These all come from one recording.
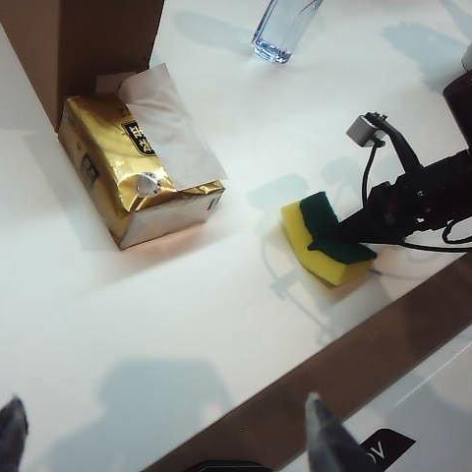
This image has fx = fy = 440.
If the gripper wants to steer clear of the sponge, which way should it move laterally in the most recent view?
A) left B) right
A

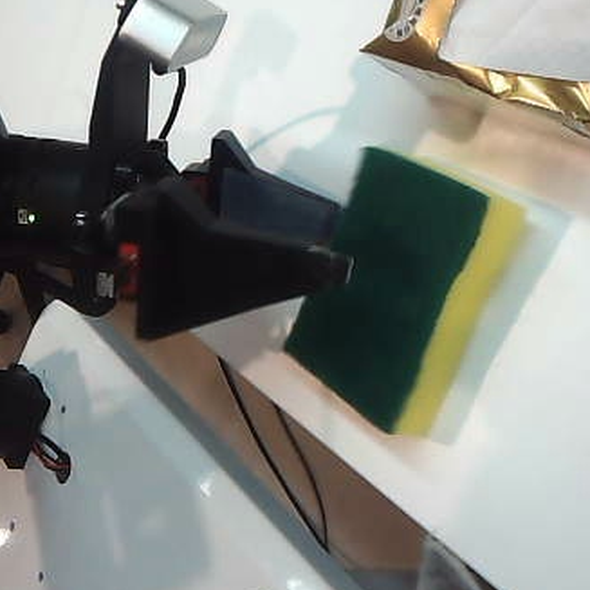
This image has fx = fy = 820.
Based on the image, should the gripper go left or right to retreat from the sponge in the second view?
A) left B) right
A

